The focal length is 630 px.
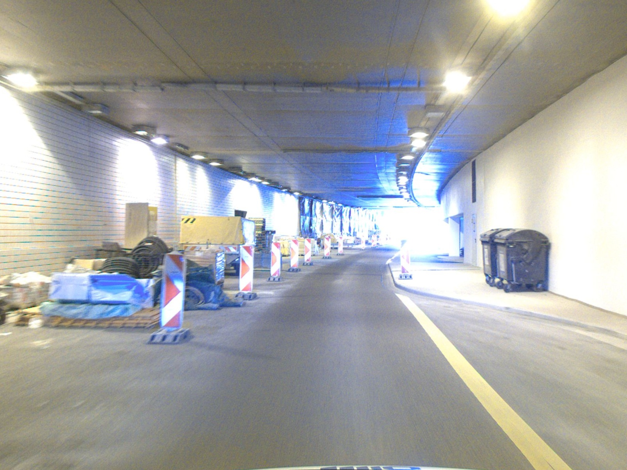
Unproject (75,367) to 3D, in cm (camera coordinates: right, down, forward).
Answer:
(-267, 142, 721)

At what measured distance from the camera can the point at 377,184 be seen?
40692 mm

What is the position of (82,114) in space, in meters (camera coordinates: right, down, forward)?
(-5.87, -2.92, 16.35)

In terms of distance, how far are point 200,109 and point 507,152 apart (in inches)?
377

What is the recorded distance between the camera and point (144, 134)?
767 inches

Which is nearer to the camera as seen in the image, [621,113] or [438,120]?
[621,113]

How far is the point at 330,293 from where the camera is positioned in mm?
16040

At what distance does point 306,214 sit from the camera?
55.7 meters

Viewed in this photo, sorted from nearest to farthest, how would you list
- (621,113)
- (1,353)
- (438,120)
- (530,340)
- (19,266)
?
(1,353) → (530,340) → (621,113) → (19,266) → (438,120)

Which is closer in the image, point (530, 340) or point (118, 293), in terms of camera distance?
point (530, 340)

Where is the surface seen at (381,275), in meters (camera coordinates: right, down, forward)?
(2.46, 1.40, 22.75)

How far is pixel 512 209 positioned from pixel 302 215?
35.6 meters

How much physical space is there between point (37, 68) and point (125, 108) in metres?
3.95

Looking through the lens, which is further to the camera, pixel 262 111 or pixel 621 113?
pixel 262 111

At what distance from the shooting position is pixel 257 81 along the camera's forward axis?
13004 millimetres

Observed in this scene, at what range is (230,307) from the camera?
13112mm

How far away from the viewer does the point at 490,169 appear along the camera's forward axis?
22397 mm

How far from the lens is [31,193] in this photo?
14033mm

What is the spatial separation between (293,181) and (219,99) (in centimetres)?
2416

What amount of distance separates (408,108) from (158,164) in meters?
10.4

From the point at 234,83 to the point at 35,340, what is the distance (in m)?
6.59

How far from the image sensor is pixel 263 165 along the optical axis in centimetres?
2998

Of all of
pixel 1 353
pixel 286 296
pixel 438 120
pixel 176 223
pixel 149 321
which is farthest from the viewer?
pixel 176 223
